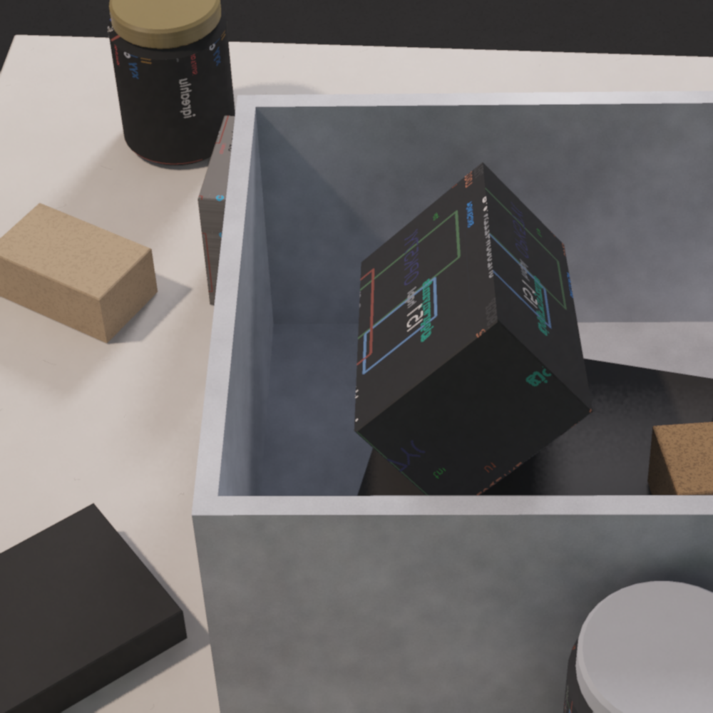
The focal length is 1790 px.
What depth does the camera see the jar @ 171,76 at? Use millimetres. 1155 mm
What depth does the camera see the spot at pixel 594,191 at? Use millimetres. 1020 mm
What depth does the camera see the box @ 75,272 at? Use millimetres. 1086 mm
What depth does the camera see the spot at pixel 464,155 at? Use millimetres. 1003 mm
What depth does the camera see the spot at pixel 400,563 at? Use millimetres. 800 mm
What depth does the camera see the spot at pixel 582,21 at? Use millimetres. 2621 mm
